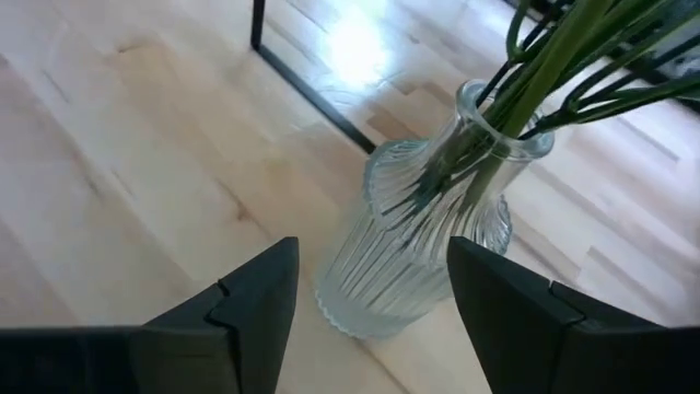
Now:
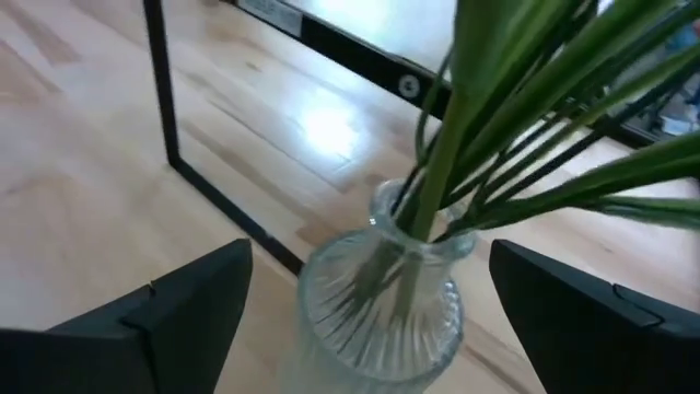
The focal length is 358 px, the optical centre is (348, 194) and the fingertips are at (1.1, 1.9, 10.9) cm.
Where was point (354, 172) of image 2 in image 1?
[414, 78]
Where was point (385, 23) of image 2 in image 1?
out of view
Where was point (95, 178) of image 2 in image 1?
[190, 50]
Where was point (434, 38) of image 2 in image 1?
out of view
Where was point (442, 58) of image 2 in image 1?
out of view
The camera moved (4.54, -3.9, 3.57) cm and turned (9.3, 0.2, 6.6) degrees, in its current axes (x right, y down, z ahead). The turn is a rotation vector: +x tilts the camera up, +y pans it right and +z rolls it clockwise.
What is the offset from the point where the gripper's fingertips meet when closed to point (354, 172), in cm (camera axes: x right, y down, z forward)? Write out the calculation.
Same point in image 1: (414, 78)
Lens distortion: small
Corrected for the turn = (414, 78) rotated by (-9.3, -0.2, -6.6) degrees = (400, 133)
Shift in x = 400 − 354 = 46 px
Pixels from centre = 400 − 348 = 52 px
Depth = (focal length × move right − pixels from centre × move ahead) ÷ shift = (358 × 4.54 − 52 × 3.57) ÷ 46 = (1625.32 − 185.64) ÷ 46 = 1439.68 ÷ 46 = 31.3 cm
Right of the camera = (x − centre x) × depth ÷ focal length = (354 − 348) × 31.3 ÷ 358 = 0.5 cm
Down from the camera = (y − centre y) × depth ÷ focal length = (172 − 194) × 31.3 ÷ 358 = -1.9 cm
From the fingertips = (right, down, depth) − fingertips = (0.5, -1.9, 31.3) − (1.1, 1.9, 10.9) = (-0.6, -3.8, 20.4) cm
Between the fingers? no
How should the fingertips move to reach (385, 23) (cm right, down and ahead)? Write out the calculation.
Same point in image 1: out of view, so can't triangulate
Depth by eye ≈ 13.7 cm
Right of the camera = (x − centre x) × depth ÷ focal length = (385 − 348) × 13.7 ÷ 358 = 1.4 cm
Down from the camera = (y − centre y) × depth ÷ focal length = (23 − 194) × 13.7 ÷ 358 = -6.5 cm
From the fingertips = (right, down, depth) − fingertips = (1.4, -6.5, 13.7) − (1.1, 1.9, 10.9) = (0.3, -8.4, 2.8) cm
Between the fingers? no
